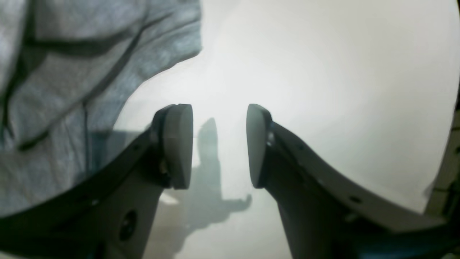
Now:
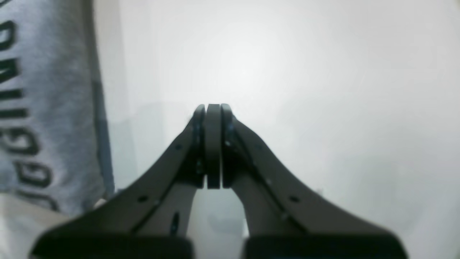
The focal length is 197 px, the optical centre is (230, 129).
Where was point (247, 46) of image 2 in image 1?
out of view
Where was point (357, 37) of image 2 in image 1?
out of view
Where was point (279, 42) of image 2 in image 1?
out of view
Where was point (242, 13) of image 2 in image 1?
out of view
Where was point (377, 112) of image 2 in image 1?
[275, 14]
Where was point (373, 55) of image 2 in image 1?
out of view
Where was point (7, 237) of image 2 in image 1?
out of view
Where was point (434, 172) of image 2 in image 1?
[313, 82]
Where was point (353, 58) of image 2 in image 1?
out of view
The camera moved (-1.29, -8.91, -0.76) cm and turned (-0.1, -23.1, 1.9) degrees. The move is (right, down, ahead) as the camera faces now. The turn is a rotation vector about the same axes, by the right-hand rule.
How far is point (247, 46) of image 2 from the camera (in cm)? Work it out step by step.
Match in image 1: out of view, so can't triangulate
Estimated depth ~ 14.3 cm
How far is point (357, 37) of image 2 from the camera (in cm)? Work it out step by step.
Match in image 1: out of view, so can't triangulate
Estimated depth ~ 14.0 cm
